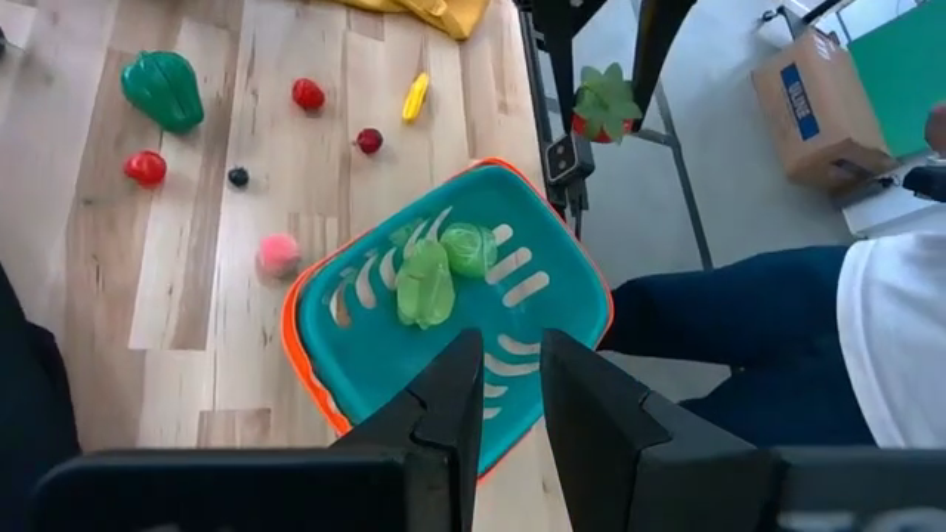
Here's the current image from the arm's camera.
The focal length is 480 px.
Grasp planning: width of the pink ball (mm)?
29
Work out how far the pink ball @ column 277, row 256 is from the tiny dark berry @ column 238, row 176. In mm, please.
76
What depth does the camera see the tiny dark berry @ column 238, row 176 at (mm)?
367
